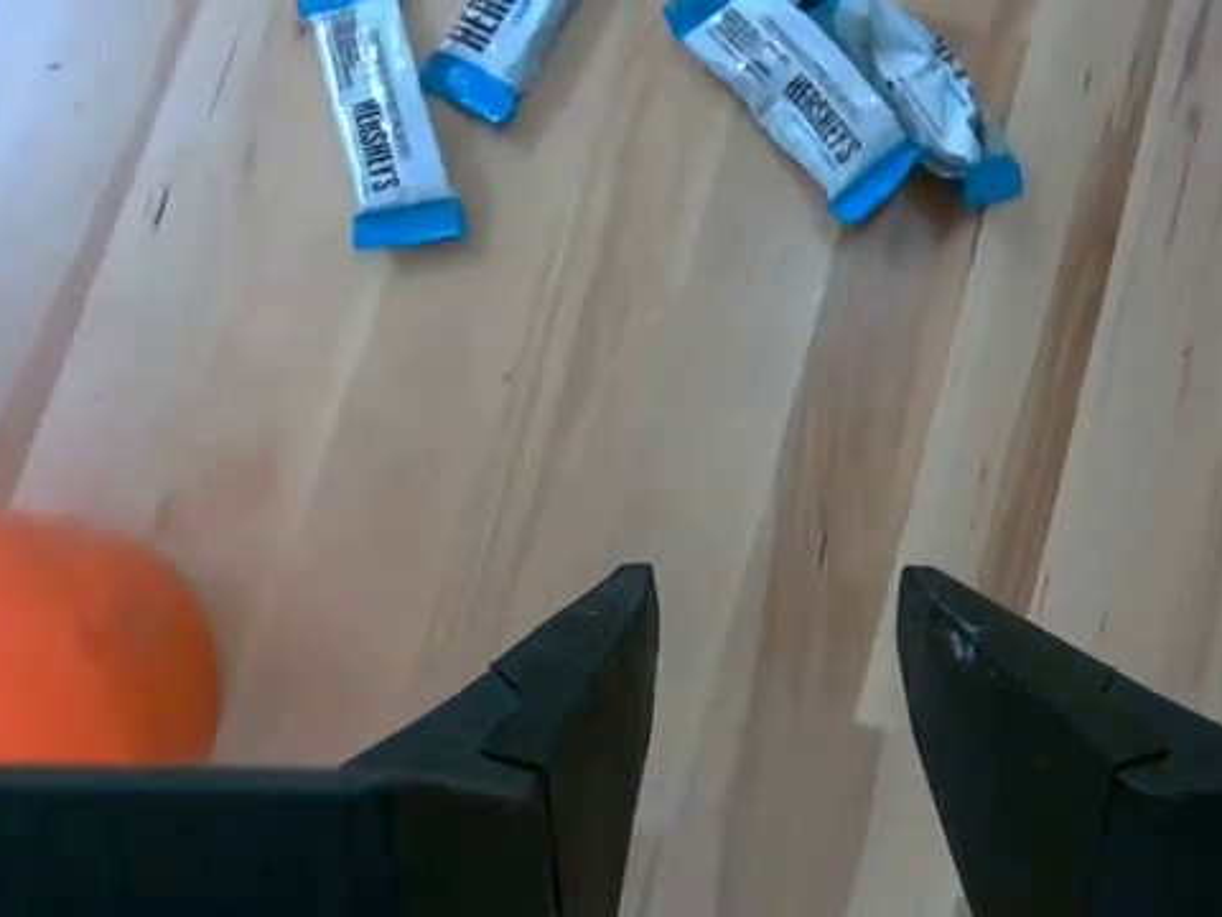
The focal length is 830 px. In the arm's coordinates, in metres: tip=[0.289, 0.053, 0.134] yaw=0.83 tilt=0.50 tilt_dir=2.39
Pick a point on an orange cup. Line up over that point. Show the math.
Orange cup: pixel (44, 635)
Going straight down, the gripper lands at: (744, 598)
Error right in the image ≈ -0.150 m
Error up in the image ≈ -0.007 m
Image right, in the arm's axes = (cos(yaw), sin(yaw)) = (cos(0.83), sin(0.83)) = (0.675, 0.738)
Image up, in the arm's axes = (-sin(yaw), cos(yaw)) = (-0.738, 0.675)
Move = error right × image right + error up × image up = -0.150 × (0.675, 0.738) + (-0.007) × (-0.738, 0.675) = (-0.096, -0.115) m
Target = tip + move = (0.289, 0.053) + (-0.096, -0.115) = (0.193, -0.062) m
Length of the move = √((-0.096)² + (-0.115)²) = 0.150 m
Lined up before moving (within 0.02 m)? 0.150 ≥ 0.02, so no
